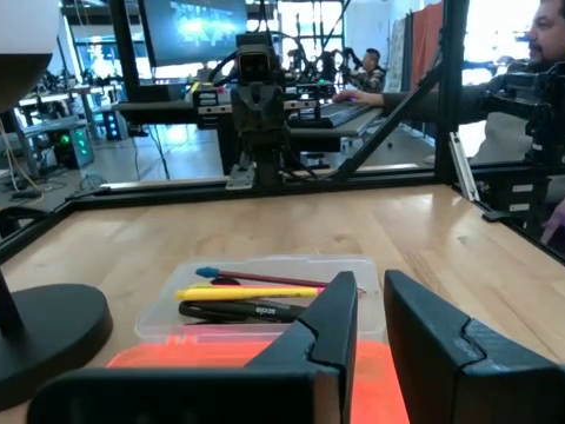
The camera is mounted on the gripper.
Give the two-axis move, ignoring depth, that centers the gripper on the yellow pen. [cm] left by 12.9 / down by 15.0
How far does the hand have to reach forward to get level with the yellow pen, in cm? 23.8
